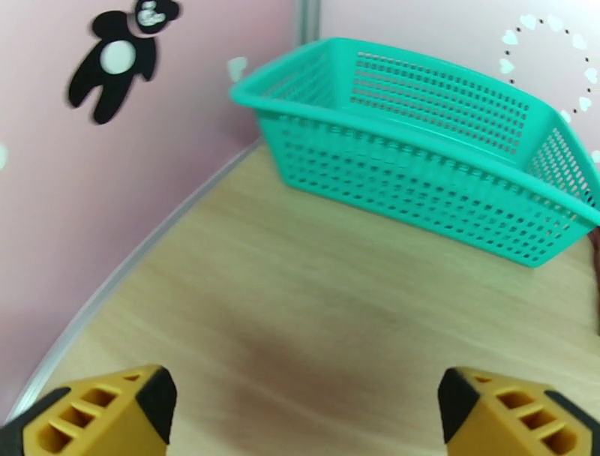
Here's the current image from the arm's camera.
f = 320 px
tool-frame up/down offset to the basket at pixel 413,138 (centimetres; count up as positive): 5.4
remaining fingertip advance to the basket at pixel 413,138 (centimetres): 13.2
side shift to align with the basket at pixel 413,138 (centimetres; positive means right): 6.8
